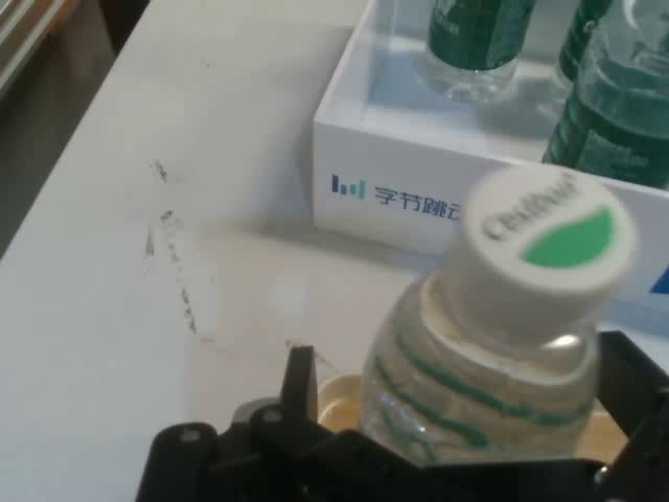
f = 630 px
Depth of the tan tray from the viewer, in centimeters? 28.7 centimeters
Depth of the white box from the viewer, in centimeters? 30.1 centimeters
